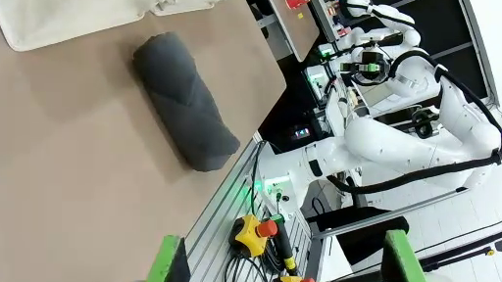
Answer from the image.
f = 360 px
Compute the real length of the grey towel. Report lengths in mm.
211 millimeters.
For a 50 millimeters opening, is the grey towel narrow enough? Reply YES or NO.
NO
